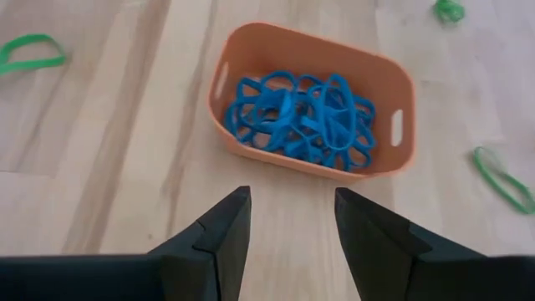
In the gripper frame, how far must I translate up or down so I'm aligned with the orange basket at (266,48)?
Move 2.2 inches up.

If the hand keeps moving straight where it points, how far until the fingertips are level with the orange basket at (266,48)?
Close to 6.0 inches.

left or right of the jaws: the orange basket at (266,48)
Left, as far as I can tell.

